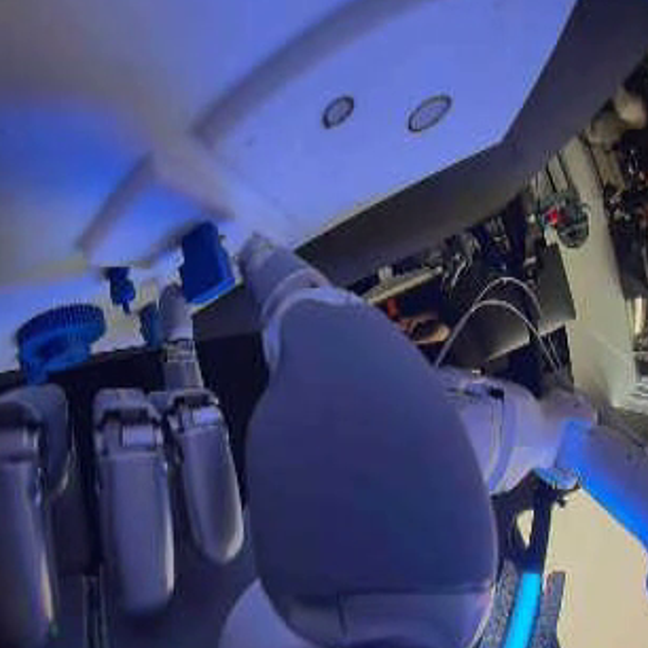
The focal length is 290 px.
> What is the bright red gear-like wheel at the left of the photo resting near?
The gear-like wheel is blue, not red, and it is near the robot's fingers.
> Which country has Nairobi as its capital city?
Nairobi is the capital of Kenya.
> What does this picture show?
A robot hand with pale, jointed fingers is close to some small plastic parts, with a pale panel above and a cluttered room in the background.
> How far are the surface at x=420, y=270 and the small blue block seen at x=204, y=261 from each other? Use millimeters.
Roughly 1566 mm.
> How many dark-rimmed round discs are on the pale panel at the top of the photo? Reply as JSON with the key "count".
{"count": 2}
